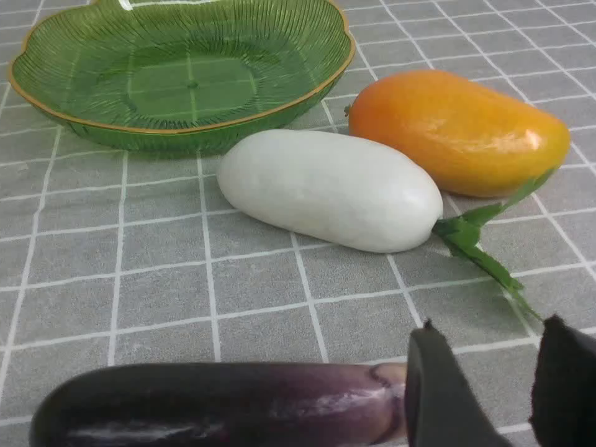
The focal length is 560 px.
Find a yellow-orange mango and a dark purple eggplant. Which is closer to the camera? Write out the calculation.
Yellow-orange mango: pixel (458, 133), depth ≈ 30.0 cm
Dark purple eggplant: pixel (234, 403), depth ≈ 18.6 cm
Compare the depths: 18.6 < 30.0
Closer: dark purple eggplant
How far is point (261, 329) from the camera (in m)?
0.264
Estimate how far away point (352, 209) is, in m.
0.275
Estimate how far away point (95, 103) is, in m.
0.420
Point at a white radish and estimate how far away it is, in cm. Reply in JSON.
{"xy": [333, 190], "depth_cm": 27.5}
